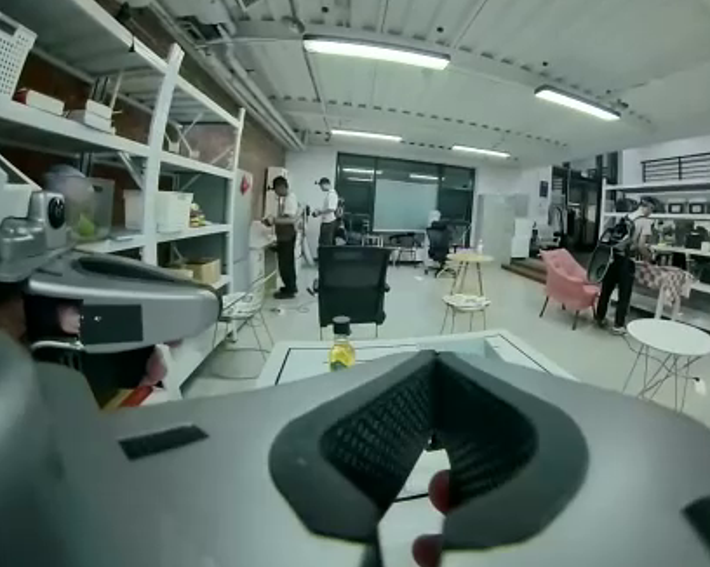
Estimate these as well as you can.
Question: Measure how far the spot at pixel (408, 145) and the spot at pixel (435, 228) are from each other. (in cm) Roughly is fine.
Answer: 173 centimeters

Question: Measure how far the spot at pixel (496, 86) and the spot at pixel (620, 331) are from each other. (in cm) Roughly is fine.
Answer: 325 centimeters

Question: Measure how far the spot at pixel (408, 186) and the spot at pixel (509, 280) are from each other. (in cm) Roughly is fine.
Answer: 271 centimeters

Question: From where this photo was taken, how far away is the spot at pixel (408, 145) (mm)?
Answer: 4469 millimeters

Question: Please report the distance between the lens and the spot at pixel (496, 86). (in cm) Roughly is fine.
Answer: 222 centimeters

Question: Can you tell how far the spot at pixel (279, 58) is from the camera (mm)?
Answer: 2445 millimeters

